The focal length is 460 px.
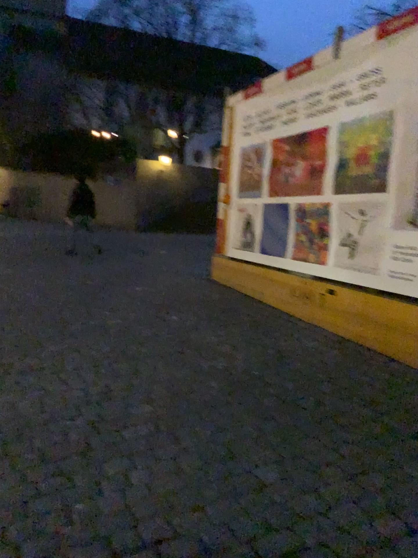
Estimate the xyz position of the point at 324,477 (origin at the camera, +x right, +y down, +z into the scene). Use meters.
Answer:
(0.54, 0.94, 2.14)

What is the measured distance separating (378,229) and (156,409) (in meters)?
2.28

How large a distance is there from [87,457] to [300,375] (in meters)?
1.61

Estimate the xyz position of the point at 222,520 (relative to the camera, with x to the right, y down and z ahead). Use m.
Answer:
(0.06, 0.99, 1.85)

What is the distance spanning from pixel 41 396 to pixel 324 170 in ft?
10.4

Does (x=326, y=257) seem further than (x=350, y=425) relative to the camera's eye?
Yes

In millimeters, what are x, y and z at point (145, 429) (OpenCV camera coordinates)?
(-340, 854, 2525)

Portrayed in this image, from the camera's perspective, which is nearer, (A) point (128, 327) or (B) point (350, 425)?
(B) point (350, 425)

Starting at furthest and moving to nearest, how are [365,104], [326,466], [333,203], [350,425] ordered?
[333,203] → [365,104] → [350,425] → [326,466]

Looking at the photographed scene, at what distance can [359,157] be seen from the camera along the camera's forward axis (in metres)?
3.98

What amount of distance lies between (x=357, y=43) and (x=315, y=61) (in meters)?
0.67

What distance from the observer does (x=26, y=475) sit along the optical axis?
213 cm

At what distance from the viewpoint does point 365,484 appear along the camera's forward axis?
209 cm

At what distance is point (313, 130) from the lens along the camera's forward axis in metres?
4.59

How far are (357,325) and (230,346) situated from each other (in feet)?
3.61

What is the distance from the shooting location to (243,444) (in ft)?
7.84

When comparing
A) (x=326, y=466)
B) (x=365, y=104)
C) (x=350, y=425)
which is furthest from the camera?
(x=365, y=104)

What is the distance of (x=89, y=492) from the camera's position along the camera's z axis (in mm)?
2008

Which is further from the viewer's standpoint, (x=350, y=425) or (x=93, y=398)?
(x=93, y=398)

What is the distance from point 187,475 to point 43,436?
2.76ft

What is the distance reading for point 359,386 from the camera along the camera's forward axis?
309 cm

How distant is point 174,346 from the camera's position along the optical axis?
12.7 ft

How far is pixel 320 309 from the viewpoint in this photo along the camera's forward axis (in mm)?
4406
